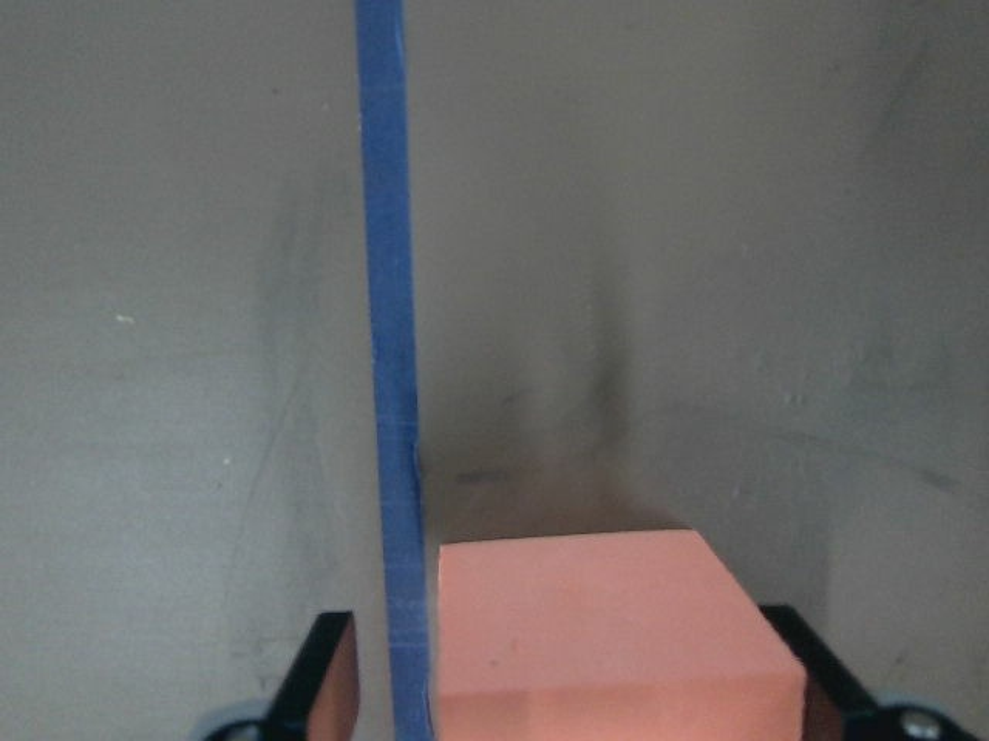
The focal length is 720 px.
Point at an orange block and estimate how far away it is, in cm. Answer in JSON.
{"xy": [615, 636], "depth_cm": 12.7}
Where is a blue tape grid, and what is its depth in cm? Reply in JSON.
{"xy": [393, 258], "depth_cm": 16.2}
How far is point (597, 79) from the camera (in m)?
0.157
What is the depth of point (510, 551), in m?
0.167
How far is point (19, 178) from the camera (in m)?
0.157
